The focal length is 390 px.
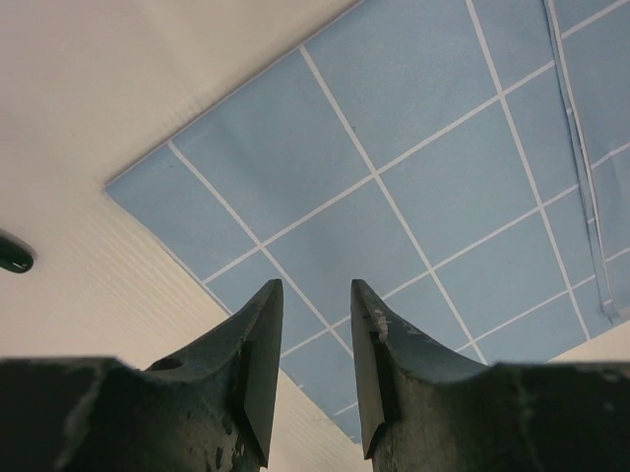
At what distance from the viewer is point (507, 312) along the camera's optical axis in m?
0.290

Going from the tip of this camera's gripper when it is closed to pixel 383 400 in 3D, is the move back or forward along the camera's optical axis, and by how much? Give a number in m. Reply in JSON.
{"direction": "back", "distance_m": 0.080}

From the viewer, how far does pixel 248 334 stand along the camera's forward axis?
89 millimetres

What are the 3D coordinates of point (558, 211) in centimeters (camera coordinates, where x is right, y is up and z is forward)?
(15.8, 1.6, 25.4)

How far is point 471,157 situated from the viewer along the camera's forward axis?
22.8cm

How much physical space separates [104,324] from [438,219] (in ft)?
0.747

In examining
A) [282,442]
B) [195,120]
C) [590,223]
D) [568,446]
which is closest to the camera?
[568,446]

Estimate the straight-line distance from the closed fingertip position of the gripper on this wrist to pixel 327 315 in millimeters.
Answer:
126

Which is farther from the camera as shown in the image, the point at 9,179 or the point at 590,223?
the point at 590,223

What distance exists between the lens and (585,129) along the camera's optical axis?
0.750ft

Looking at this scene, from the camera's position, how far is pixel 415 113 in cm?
21.2

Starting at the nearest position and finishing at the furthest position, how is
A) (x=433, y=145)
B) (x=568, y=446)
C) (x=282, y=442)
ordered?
1. (x=568, y=446)
2. (x=433, y=145)
3. (x=282, y=442)

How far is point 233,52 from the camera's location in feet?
0.614

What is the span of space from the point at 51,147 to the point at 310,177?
0.136 metres

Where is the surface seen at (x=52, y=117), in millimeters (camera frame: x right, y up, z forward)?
(-135, 59, 190)

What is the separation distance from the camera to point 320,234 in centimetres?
24.0

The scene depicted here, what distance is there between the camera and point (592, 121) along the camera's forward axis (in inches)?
8.93

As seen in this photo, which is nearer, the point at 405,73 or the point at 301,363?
the point at 405,73

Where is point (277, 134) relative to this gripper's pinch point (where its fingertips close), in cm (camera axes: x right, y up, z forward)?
(-2.1, 7.4, 5.9)

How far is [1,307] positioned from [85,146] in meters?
0.124

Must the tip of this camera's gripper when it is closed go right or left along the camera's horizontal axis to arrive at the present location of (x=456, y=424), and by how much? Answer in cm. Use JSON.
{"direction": "right", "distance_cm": 1.8}

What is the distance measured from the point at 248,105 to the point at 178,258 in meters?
0.102

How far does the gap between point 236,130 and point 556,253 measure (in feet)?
0.762

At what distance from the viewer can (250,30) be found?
18.4 cm

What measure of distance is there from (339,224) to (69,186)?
0.153 meters

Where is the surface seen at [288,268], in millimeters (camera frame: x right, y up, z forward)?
(-21, -22, 249)

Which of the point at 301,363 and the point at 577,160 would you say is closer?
the point at 577,160
